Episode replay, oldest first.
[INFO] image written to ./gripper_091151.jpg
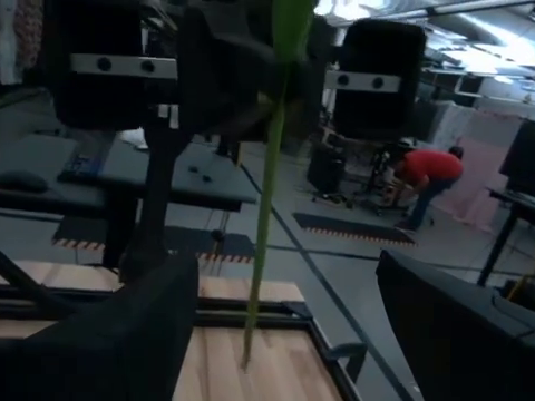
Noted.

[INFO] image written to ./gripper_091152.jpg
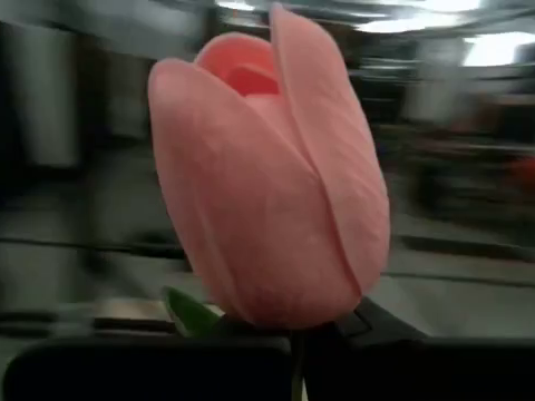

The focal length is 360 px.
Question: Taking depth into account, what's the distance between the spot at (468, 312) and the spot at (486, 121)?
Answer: About 9 ft.

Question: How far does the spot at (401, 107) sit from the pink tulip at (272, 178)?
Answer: Looks like 16 ft.

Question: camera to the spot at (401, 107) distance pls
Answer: It's 15 ft away.

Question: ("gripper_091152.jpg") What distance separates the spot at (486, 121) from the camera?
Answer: Close to 14 ft.

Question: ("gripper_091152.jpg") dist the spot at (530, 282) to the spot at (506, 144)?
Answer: Roughly 6 ft.

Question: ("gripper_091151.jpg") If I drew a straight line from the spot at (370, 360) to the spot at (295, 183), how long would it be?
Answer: 10 ft

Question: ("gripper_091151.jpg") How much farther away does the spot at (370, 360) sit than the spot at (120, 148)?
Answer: The gap is 3 ft.

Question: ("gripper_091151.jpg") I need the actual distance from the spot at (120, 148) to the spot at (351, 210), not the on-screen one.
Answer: I'd say 12 ft.

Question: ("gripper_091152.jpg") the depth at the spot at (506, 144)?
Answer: It's 14 ft away.

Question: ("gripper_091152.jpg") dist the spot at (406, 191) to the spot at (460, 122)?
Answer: Best guess: 3 ft.

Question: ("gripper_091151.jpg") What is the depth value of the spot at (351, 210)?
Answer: About 15 ft from the camera.

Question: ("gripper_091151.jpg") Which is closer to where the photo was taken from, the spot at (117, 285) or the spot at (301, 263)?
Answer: The spot at (117, 285), by the look of it.

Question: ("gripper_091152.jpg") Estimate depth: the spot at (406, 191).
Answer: About 15 ft.

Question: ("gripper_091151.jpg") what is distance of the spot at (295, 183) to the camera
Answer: Close to 16 ft.

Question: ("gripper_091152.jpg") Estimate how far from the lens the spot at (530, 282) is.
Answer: The camera is 10 ft from the spot at (530, 282).

